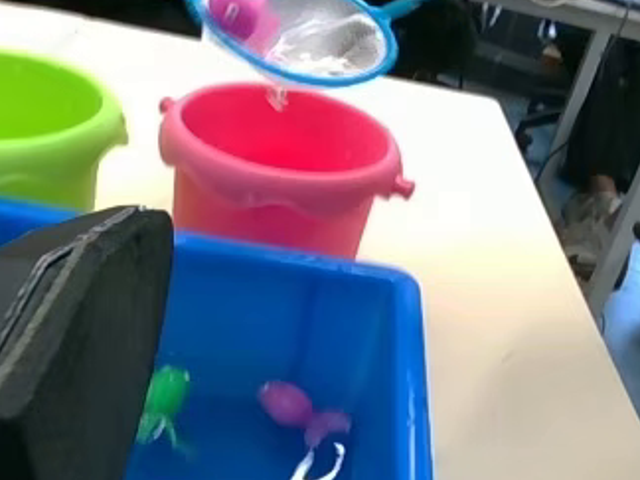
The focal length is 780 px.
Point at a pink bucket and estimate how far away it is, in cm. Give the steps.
Position in the image: (291, 176)
Edge pixels: (161, 147), (413, 189)
Apparent span = √((413 − 161)² + (189 − 147)²) = 255 px
Actual span ≈ 11.4 cm
Depth = focal length × actual span / apparent span = 780 × 11.4 / 255 = 34.9 cm
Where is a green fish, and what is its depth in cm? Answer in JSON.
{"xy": [172, 384], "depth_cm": 29.5}
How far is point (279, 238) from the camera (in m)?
0.338
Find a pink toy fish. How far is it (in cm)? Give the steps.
Position in the image: (285, 403)
Edge pixels: (260, 393), (332, 433)
Apparent span = √((332 − 260)² + (433 − 393)²) = 82 px
Actual span ≈ 3.3 cm
Depth = focal length × actual span / apparent span = 780 × 3.3 / 82 = 31.4 cm
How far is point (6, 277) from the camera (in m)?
0.071
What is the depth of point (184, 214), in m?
0.360
